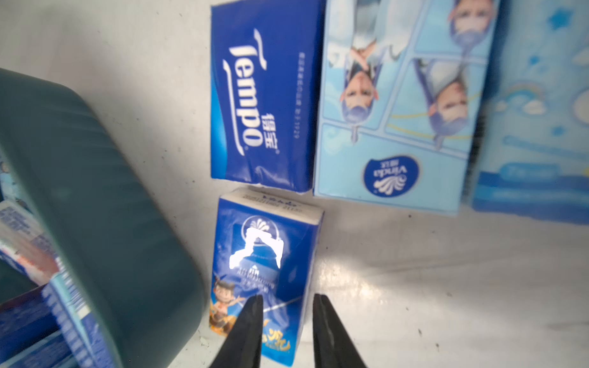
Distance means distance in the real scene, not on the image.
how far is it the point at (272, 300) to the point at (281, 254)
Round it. 2 cm
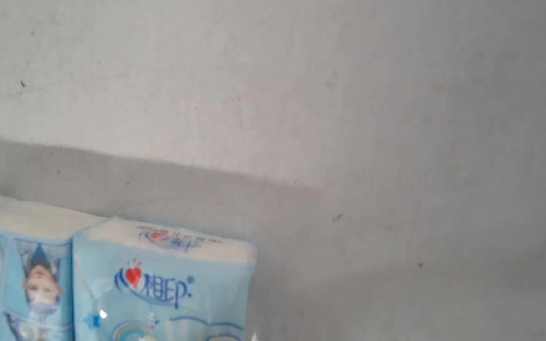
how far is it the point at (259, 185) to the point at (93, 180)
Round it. 6 cm
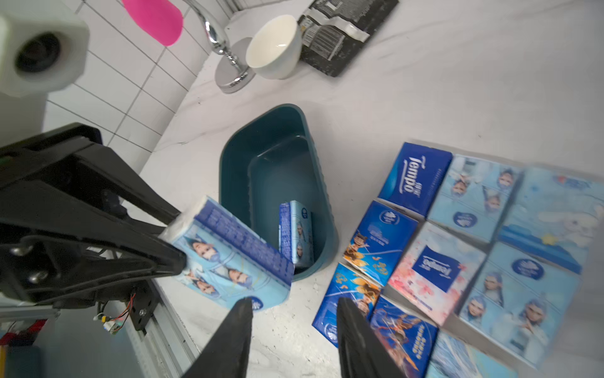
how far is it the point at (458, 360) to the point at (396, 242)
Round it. 10 cm
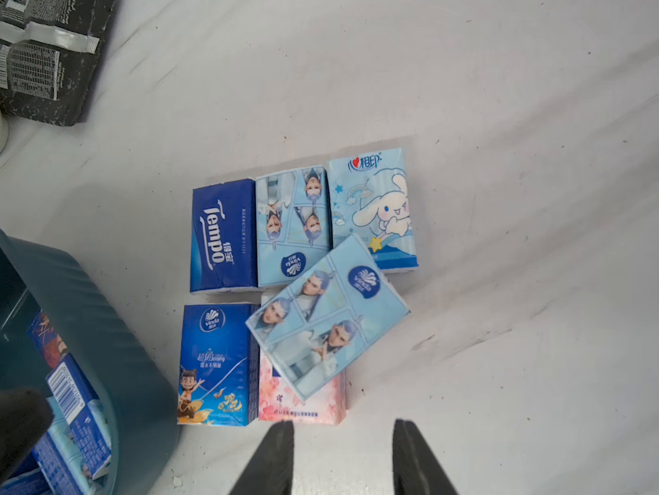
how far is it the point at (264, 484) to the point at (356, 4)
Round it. 31 cm
